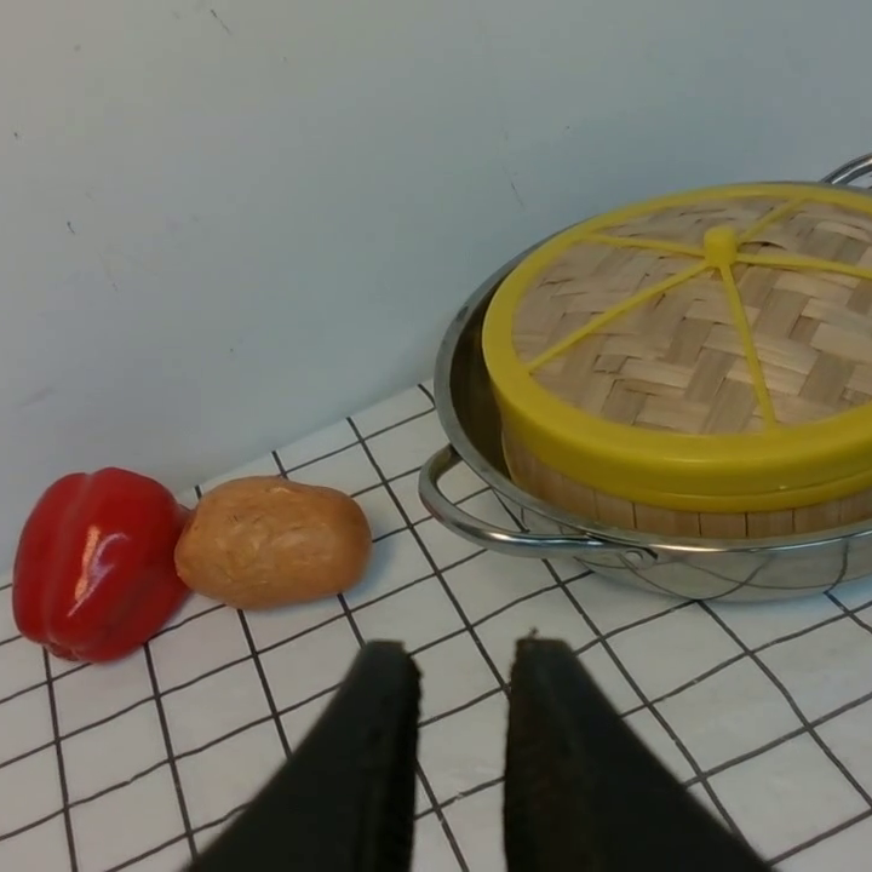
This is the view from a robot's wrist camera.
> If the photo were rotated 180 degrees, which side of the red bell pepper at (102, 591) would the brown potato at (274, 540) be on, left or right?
left
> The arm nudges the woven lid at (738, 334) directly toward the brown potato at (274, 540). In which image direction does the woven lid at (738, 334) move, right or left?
left
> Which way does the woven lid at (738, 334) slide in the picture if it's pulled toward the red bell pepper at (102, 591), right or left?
left
